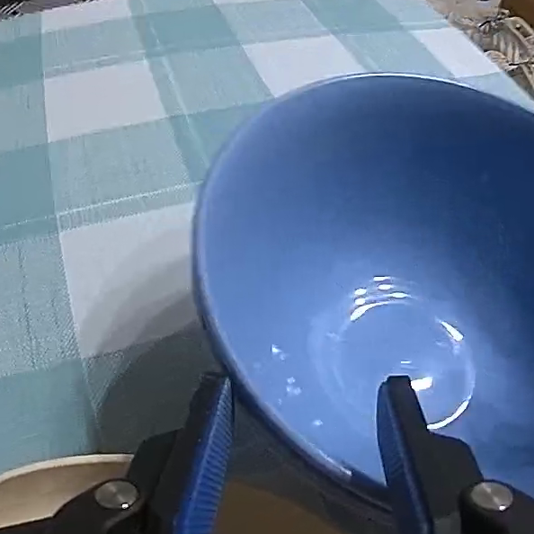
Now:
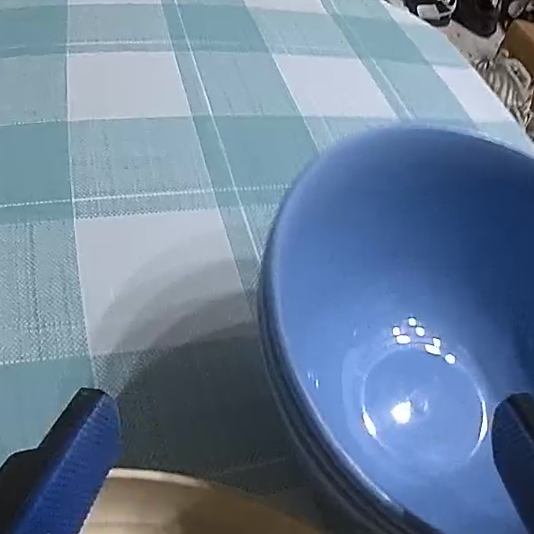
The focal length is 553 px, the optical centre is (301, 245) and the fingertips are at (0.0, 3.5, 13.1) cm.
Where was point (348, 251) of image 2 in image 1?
[290, 215]
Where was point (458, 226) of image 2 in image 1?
[407, 176]
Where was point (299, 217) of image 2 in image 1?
[225, 186]
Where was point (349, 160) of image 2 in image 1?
[277, 120]
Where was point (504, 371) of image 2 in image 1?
[503, 314]
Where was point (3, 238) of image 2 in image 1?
out of view
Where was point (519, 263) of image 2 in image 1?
[477, 206]
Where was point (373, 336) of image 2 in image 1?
[341, 297]
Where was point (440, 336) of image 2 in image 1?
[418, 287]
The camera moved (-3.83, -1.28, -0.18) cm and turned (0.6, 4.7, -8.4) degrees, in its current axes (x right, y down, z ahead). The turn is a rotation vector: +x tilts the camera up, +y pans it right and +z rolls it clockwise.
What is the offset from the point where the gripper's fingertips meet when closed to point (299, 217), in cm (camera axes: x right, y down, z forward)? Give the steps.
Same point in image 1: (225, 186)
Lens distortion: small
Without the rotation = (225, 186) rotated by (-0.6, -4.7, 8.4) degrees = (188, 177)
Parallax in x = 188 - 299 = -111 px
Pixels from centre = 188 - 301 = -113 px
Depth = (focal length * move right - pixels from centre * move ahead) / parallax = (553 * (-3.83) - (-113) * (-0.18)) / (-111) = (-2117.99 - 20.34) / (-111) = -2138.33 / (-111) = 19.3 cm
Right of the camera = (x - centre x) * depth / focal length = (299 - 301) * 19.3 / 553 = -0.1 cm
Down from the camera = (y - centre y) * depth / focal length = (217 - 245) * 19.3 / 553 = -1.0 cm
Offset = (right, down, depth) - fingertips = (-0.1, -1.0, 19.3) - (0.0, 3.5, 13.1) = (-0.1, -4.5, 6.2) cm
Between the fingers? no
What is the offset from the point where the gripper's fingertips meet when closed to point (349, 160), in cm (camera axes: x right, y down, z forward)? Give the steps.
Same point in image 1: (277, 120)
Lens distortion: small
Without the rotation = (277, 120) rotated by (-0.6, -4.7, 8.4) degrees = (250, 120)
Parallax in x = 250 - 349 = -99 px
Pixels from centre = 250 - 301 = -51 px
Depth = (focal length * move right - pixels from centre * move ahead) / parallax = (553 * (-3.83) - (-51) * (-0.18)) / (-99) = (-2117.99 - 9.18) / (-99) = -2127.17 / (-99) = 21.5 cm
Right of the camera = (x - centre x) * depth / focal length = (349 - 301) * 21.5 / 553 = 1.9 cm
Down from the camera = (y - centre y) * depth / focal length = (160 - 245) * 21.5 / 553 = -3.3 cm
Offset = (right, down, depth) - fingertips = (1.9, -3.3, 21.5) - (0.0, 3.5, 13.1) = (1.9, -6.8, 8.4) cm
Between the fingers? no
